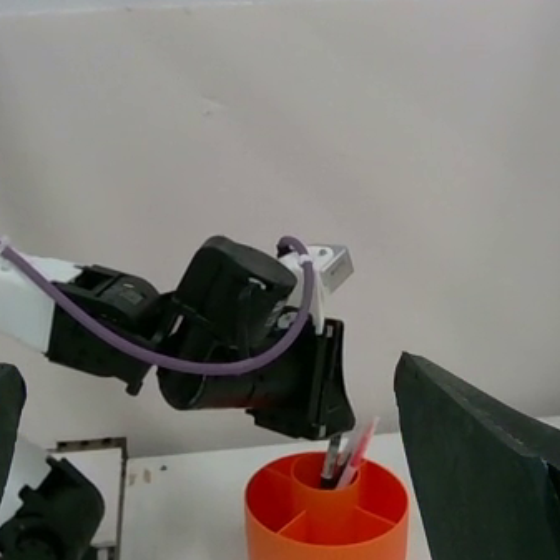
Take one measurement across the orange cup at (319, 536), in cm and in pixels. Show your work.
Actual size ≈ 13.7 cm
Edge pixels: (246, 524), (405, 551)
Size in pixels = √((405 - 246)² + (551 - 524)²) = 161 px
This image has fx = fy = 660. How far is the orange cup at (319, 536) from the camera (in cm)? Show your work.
Distance from the camera = focal length · actual size / size in pixels = 660 · 13.7 / 161 = 56.2 cm
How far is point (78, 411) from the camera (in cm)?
87.0
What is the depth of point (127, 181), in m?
0.800
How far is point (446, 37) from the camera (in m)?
0.788
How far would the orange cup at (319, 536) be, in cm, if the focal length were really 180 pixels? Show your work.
Distance from the camera = focal length · actual size / size in pixels = 180 · 13.7 / 161 = 15.3 cm
